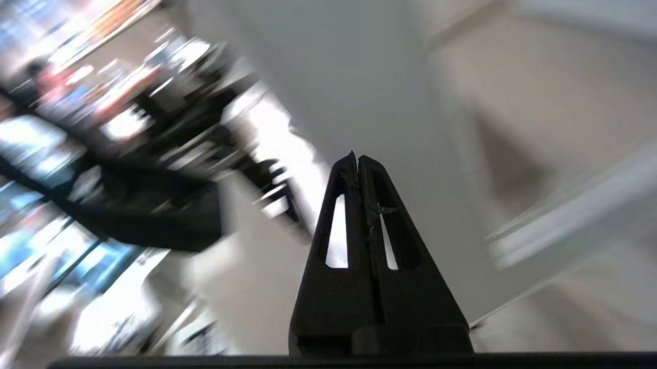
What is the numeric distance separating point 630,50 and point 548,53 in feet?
0.31

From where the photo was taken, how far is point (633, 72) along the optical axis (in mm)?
398

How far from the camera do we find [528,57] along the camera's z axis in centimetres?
50.8

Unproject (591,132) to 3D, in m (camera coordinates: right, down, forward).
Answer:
(0.299, -0.059, 0.381)

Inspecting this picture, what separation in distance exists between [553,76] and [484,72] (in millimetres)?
107

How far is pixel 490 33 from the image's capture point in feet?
1.95

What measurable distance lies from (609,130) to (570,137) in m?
0.04

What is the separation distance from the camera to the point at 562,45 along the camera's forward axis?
48.4 cm

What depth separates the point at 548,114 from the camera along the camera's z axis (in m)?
0.43

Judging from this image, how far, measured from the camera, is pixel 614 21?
0.43m

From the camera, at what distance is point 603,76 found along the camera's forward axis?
0.42 m

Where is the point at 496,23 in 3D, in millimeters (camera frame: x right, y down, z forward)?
(294, -284, 589)

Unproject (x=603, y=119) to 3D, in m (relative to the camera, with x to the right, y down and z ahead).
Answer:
(0.315, -0.074, 0.382)

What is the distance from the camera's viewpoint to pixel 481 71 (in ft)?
1.79

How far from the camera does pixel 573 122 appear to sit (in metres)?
0.40

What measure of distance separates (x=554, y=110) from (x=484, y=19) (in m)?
0.26

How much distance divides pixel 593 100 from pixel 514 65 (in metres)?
0.14

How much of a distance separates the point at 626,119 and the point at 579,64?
121 mm
